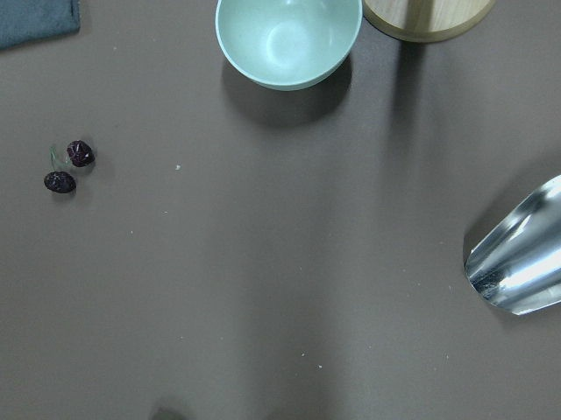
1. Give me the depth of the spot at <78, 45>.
I'd say 457 mm.
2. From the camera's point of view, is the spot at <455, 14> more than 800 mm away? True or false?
False
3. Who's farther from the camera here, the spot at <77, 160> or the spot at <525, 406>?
I'd go with the spot at <77, 160>.
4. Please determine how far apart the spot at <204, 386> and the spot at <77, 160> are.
Around 265 mm.
